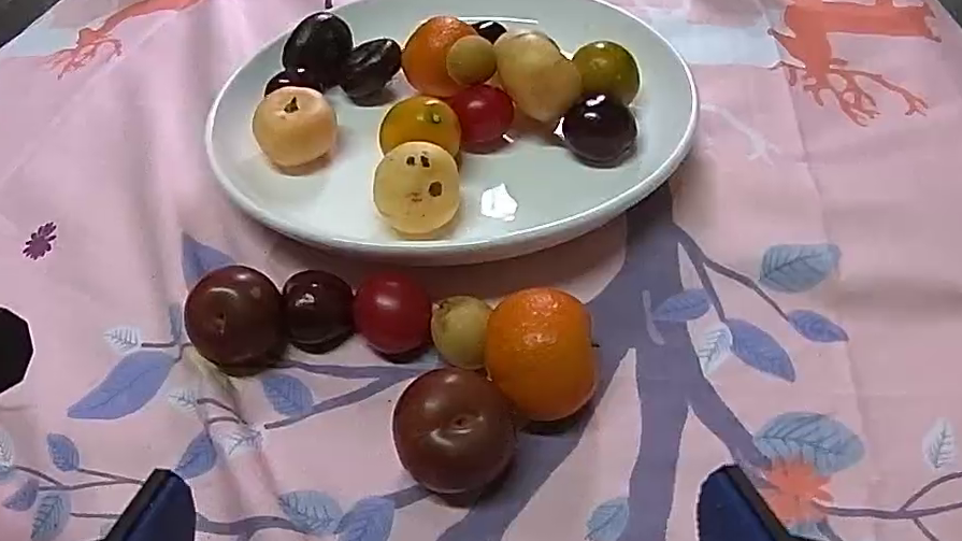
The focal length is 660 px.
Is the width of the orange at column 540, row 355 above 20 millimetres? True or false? True
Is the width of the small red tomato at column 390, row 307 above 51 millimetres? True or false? False
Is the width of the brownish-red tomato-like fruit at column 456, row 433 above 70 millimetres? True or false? False
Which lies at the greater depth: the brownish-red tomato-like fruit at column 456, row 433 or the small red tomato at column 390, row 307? The small red tomato
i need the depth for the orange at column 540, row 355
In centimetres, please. 21 centimetres
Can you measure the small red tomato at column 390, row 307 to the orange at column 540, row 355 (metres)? 0.07 metres
